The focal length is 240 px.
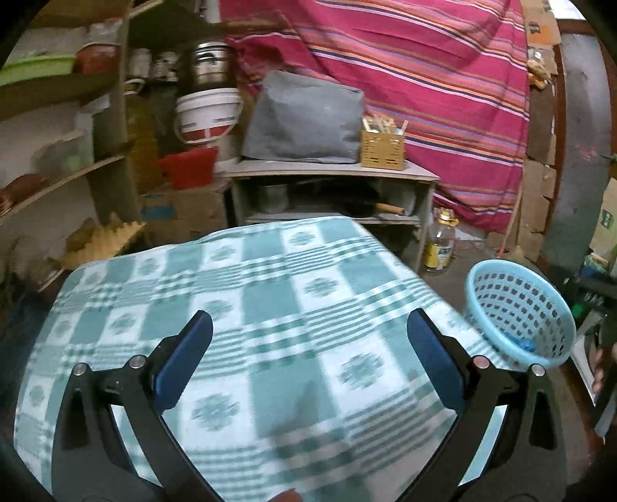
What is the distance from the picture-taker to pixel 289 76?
0.742 metres

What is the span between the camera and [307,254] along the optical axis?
43.0 cm

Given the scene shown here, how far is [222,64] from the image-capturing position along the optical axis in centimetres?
72.2

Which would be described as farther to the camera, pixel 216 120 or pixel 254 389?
pixel 216 120

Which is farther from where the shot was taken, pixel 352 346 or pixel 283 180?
pixel 283 180

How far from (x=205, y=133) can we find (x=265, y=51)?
1.674 feet

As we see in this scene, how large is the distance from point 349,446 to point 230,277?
0.303m

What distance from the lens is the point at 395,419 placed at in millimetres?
170

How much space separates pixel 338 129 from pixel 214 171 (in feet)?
1.662

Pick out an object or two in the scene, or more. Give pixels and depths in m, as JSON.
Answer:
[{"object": "grey cushion", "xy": [304, 116], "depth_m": 0.763}, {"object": "small wicker box", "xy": [383, 150], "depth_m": 0.757}]

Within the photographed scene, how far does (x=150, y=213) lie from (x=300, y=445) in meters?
0.847

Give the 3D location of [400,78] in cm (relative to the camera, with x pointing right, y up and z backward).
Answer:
(44.1, 79.6, -87.0)

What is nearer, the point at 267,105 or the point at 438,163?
the point at 267,105

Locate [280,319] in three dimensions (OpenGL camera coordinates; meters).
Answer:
(-0.037, -0.095, -0.296)

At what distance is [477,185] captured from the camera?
1117mm

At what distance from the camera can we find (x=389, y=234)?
1.124m

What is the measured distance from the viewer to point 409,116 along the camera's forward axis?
0.947 meters

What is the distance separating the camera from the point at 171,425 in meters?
0.156
